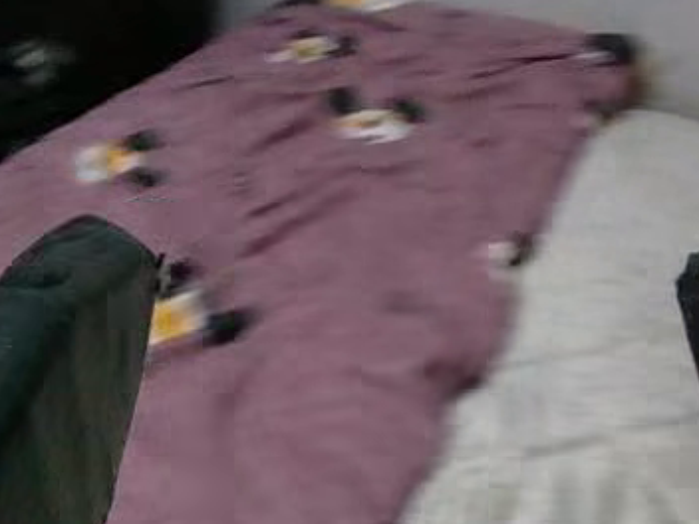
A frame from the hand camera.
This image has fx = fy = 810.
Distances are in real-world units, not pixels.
I'd like to know the distance between the point at (x=418, y=497) and the point at (x=517, y=255).
Around 0.319 metres, point to point.

How much distance lies between the point at (x=205, y=324) and the point at (x=0, y=407), point to point?
Straight line: 0.625 metres.

What's the z-distance of the point at (x=292, y=231) from the camera?
0.813 metres, roughly.

